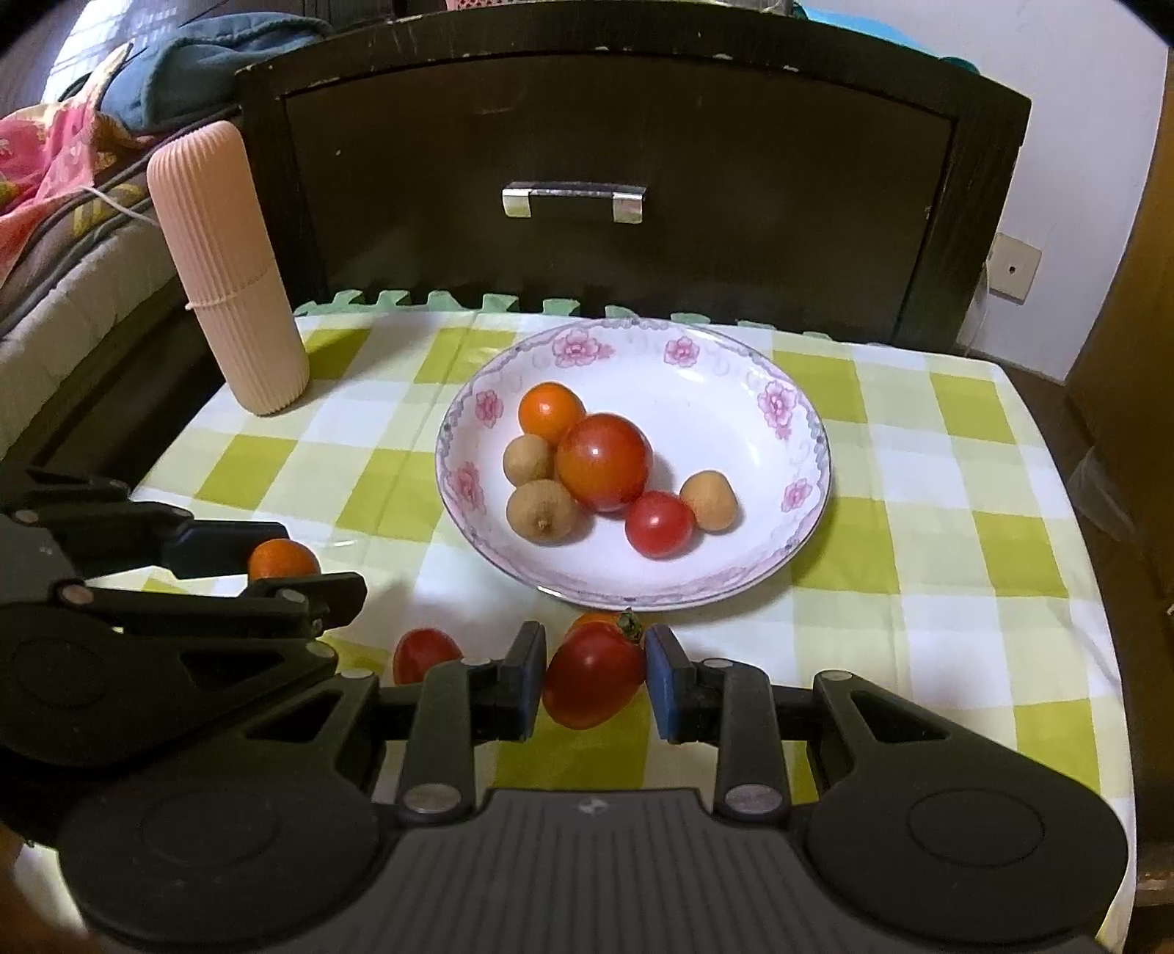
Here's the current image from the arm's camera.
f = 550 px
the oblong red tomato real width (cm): 2.3
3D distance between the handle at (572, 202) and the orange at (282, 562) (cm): 26.9
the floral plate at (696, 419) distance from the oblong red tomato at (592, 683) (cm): 18.9
